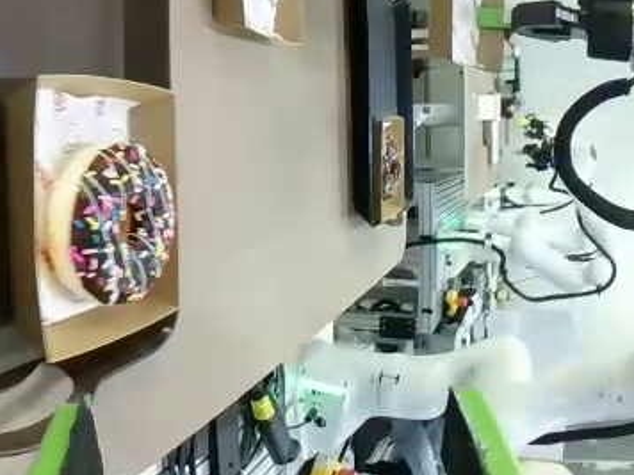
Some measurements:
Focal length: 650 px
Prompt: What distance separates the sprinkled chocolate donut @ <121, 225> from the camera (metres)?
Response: 0.343 metres

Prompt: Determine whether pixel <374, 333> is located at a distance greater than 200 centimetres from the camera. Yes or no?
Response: yes

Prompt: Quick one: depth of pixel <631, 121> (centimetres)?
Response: 432.5 centimetres

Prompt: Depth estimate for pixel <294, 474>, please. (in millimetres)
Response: 1145 millimetres

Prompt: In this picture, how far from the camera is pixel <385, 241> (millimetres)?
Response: 1061 millimetres

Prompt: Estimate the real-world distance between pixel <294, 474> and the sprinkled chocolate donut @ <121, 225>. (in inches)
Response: 36.2 inches

